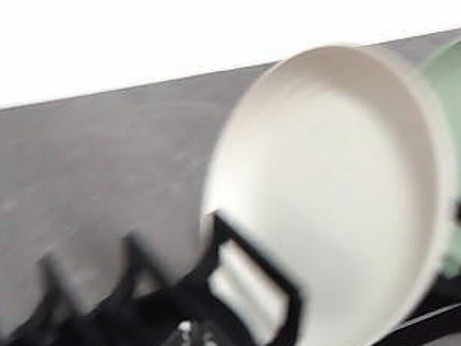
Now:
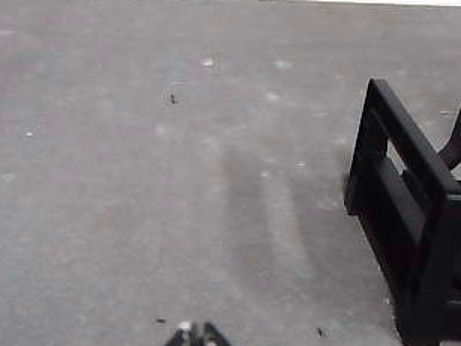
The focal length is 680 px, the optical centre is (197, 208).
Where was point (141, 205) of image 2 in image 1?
out of view
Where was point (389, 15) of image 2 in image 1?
[21, 120]
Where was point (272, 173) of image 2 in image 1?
out of view
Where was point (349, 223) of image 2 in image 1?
out of view
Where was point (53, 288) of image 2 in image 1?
out of view
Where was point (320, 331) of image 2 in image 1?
out of view
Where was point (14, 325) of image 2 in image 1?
out of view
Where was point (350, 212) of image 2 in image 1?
out of view
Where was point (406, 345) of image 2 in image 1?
out of view
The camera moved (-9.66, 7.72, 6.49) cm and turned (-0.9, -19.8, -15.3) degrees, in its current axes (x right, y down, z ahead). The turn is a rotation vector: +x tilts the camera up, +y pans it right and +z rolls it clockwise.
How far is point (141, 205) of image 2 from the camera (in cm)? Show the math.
Same point in image 1: out of view, so can't triangulate
Depth by eye ≈ 38.9 cm
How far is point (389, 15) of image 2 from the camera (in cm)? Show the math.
Same point in image 1: (21, 120)
Lens distortion: small
Corrected for the turn = (21, 120) rotated by (0.9, 19.8, 15.3) degrees = (287, 100)
Disparity in x = 287 − 389 = -102 px
Pixels from centre = 287 − 197 = 90 px
Depth = (focal length × move right − pixels from centre × move ahead) ÷ disparity = (680 × (-9.66) − 90 × 6.49) ÷ (-102) = (-6568.8 − 584.1) ÷ (-102) = -7152.9 ÷ (-102) = 70.1 cm
